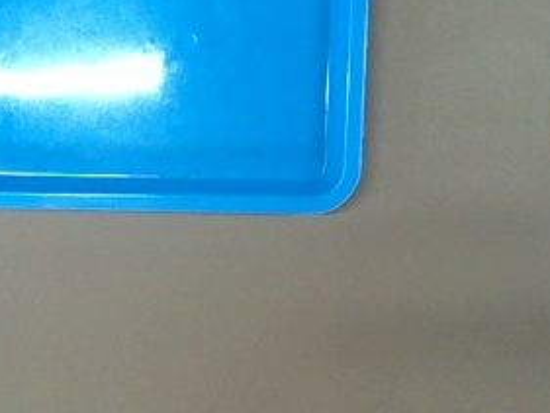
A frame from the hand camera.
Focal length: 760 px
Operator: So how far away from us is point (218, 79) in this picture (cm)?
Robot: about 61.0 centimeters
Operator: What's the camera depth reading for point (61, 2) (cm)?
Robot: about 59.9 centimeters
Operator: Please tell me the depth of point (28, 341) as seen from the camera. [cm]
Robot: about 62.5 centimeters
Operator: camera to point (233, 61) distance pls
[cm]
Robot: about 61.0 centimeters
